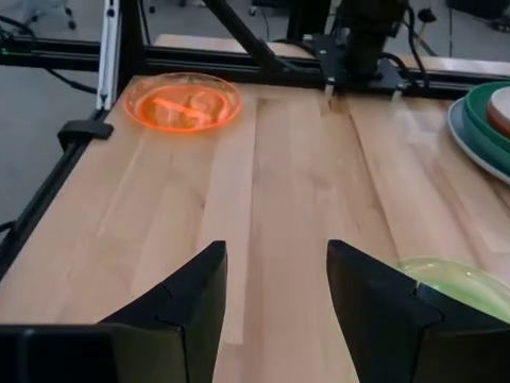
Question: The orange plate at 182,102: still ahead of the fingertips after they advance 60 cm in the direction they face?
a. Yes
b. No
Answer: b. No

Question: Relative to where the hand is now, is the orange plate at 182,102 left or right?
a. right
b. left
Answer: b. left

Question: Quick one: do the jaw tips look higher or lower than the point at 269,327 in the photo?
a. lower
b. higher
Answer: b. higher

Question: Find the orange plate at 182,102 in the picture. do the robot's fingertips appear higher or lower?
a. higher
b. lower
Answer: b. lower

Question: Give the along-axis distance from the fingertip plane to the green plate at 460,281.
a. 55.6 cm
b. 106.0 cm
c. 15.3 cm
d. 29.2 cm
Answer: c. 15.3 cm

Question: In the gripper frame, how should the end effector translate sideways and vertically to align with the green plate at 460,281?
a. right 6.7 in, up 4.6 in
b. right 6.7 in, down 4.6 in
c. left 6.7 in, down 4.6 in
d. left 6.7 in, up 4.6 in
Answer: b. right 6.7 in, down 4.6 in

